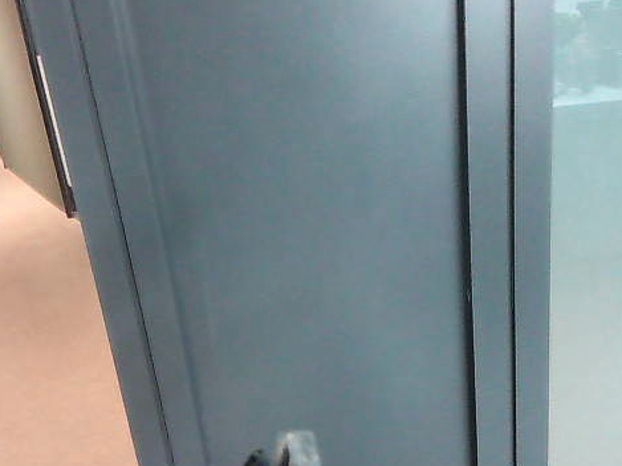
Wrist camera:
Query: Depth estimate for the surface at (162,103), please. Answer in cm. A rough figure will do.
Result: 38 centimetres.
Query: Looking at this photo, what's the depth of the surface at (207,192)? Answer in cm. A rough figure will do.
Result: 40 centimetres.
Query: How far into the scene is the surface at (129,258), counting from the camera? Answer in cm. A rough figure will do.
Result: 40 centimetres.
Query: what depth is the surface at (295,257) at
Answer in cm. A rough figure will do.
Result: 41 centimetres.
Query: depth of the surface at (117,297)
Answer in cm. A rough figure will do.
Result: 41 centimetres.
